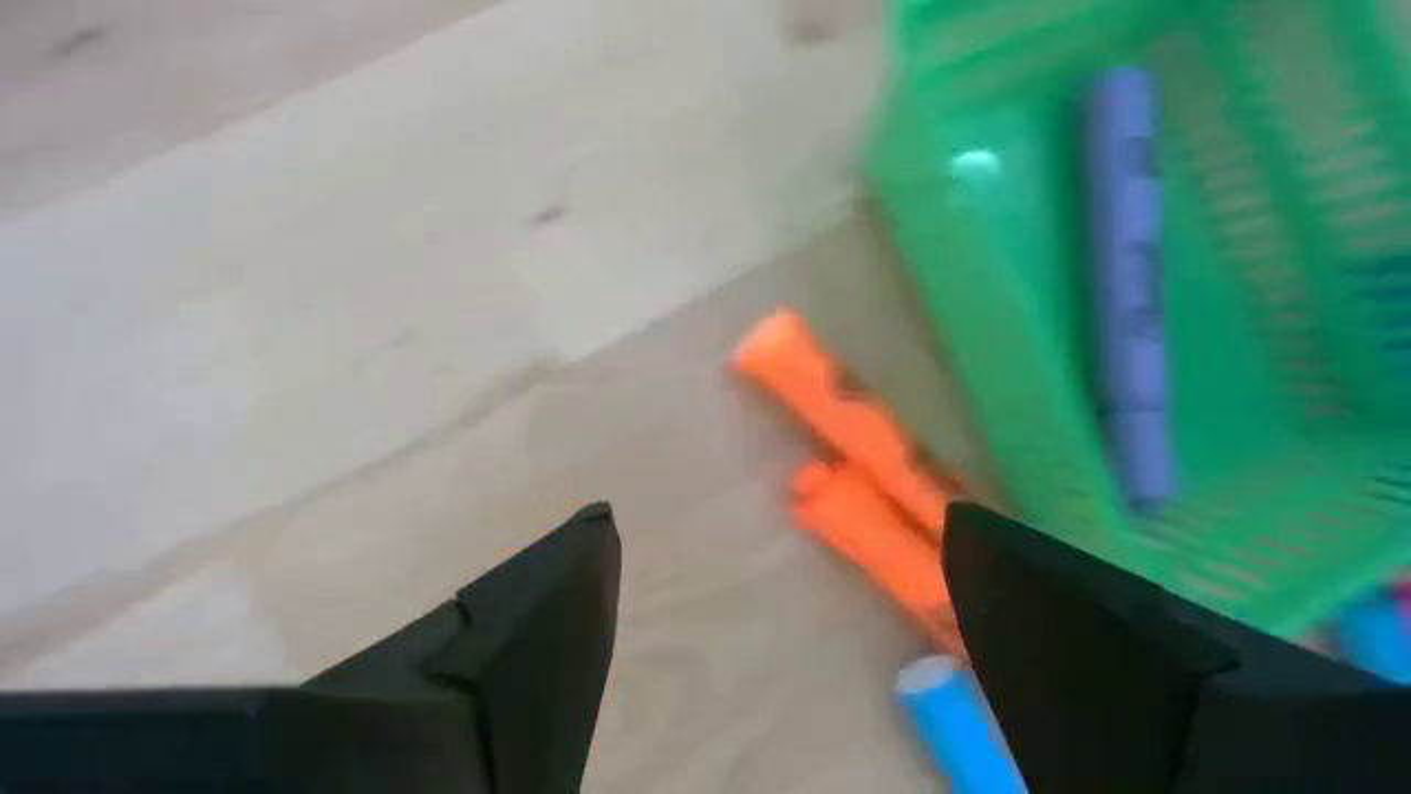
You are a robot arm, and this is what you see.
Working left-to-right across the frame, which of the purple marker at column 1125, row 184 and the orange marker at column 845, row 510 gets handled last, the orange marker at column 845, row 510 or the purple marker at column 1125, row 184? The purple marker.
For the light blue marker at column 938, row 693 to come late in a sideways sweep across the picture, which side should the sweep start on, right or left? Left.
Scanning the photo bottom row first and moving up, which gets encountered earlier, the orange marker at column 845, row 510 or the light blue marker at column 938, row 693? The light blue marker.
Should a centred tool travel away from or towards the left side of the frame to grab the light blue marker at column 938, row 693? Away from.
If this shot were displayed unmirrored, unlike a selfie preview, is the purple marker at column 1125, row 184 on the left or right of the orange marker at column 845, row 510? Right.
